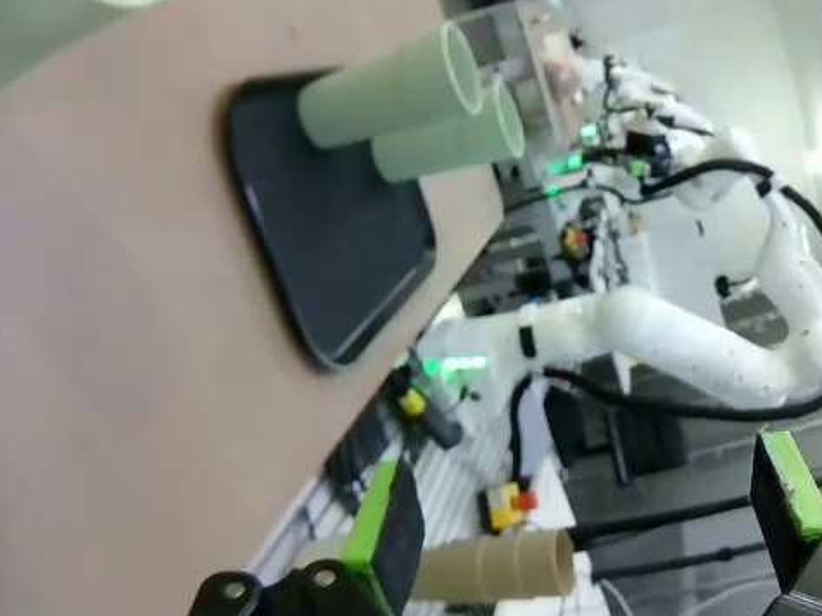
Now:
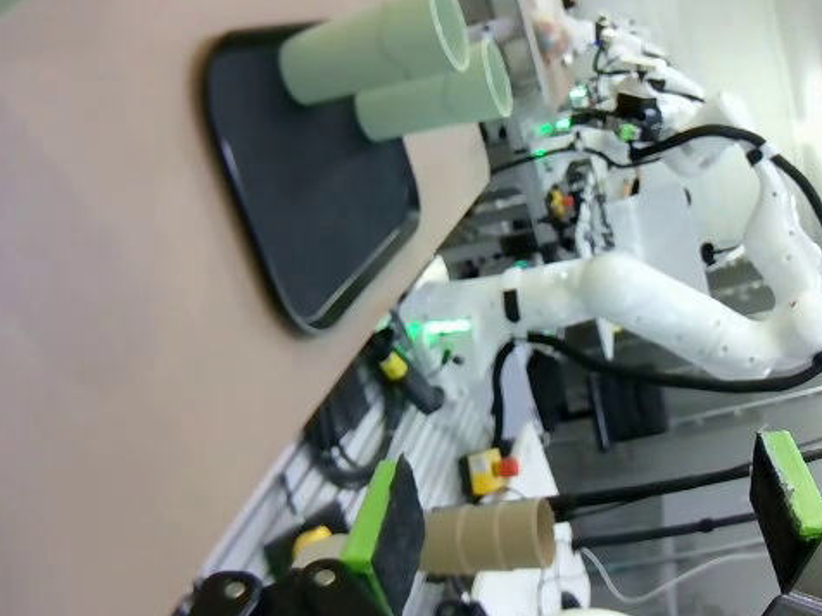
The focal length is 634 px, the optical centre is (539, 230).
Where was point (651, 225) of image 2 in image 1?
[665, 259]
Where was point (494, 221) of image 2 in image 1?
[509, 259]
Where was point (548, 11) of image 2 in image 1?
[557, 51]
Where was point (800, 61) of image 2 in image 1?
[810, 91]
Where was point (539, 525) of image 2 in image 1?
[558, 554]
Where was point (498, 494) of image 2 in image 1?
[517, 527]
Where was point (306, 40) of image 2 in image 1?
[324, 87]
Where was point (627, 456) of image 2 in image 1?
[646, 489]
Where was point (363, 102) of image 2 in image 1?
[380, 146]
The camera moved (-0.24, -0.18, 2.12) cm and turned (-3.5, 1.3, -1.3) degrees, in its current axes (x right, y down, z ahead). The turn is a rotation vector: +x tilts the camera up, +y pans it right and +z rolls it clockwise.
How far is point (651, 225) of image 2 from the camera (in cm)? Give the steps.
Match in image 1: (665, 259)
Lens distortion: small
Without the rotation = (665, 259) rotated by (3.5, -1.3, 1.3) degrees = (650, 223)
Parallax in y = 223 - 225 = -2 px, too small to triangulate
Depth ≈ 271.2 cm
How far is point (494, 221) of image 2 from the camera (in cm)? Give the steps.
Match in image 1: (509, 259)
Lens distortion: small
Without the rotation = (509, 259) rotated by (3.5, -1.3, 1.3) degrees = (494, 219)
Parallax in y = 219 - 221 = -2 px, too small to triangulate
Depth ≈ 284.0 cm
